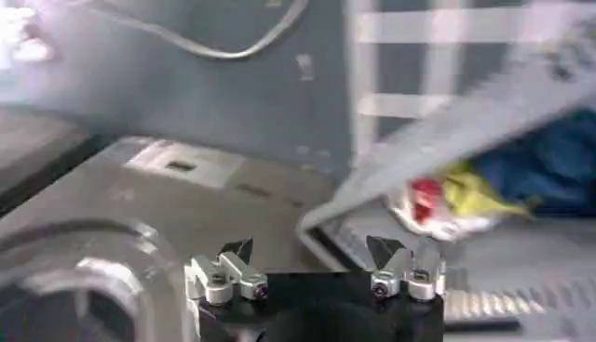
<question>Which is the more distant of pixel (x=15, y=197) and pixel (x=83, y=131)? Answer in a sentence.</question>
<answer>Of pixel (x=15, y=197) and pixel (x=83, y=131), the more distant from the viewpoint is pixel (x=83, y=131).</answer>
<question>What's the distance from my viewpoint to pixel (x=77, y=151)? Tell me briefly.</question>
<answer>The camera sees pixel (x=77, y=151) at a depth of 78.7 cm.</answer>
<question>Tell me the distance from the viewpoint to pixel (x=20, y=189). Tell me briefly.</question>
<answer>Judging by eye, pixel (x=20, y=189) is 70.7 cm from the camera.</answer>
<question>What's the distance from my viewpoint to pixel (x=61, y=188)? Tell me briefly.</question>
<answer>The range from the camera to pixel (x=61, y=188) is 71.5 cm.</answer>
